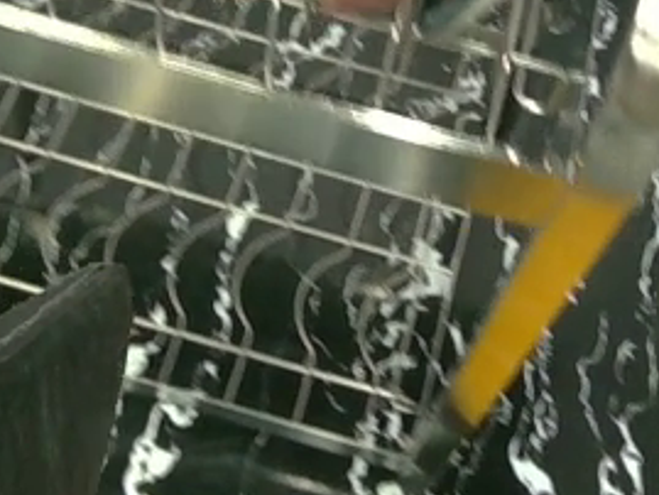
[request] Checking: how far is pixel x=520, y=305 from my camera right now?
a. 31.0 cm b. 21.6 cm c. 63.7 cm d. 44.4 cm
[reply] a. 31.0 cm
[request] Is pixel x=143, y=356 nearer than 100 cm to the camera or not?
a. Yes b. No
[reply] a. Yes
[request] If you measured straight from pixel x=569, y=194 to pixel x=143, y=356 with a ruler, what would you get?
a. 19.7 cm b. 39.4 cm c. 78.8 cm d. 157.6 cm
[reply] b. 39.4 cm
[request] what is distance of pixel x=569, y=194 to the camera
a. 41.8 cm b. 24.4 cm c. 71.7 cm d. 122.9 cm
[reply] b. 24.4 cm
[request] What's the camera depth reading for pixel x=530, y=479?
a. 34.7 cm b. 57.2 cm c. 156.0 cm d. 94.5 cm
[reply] b. 57.2 cm
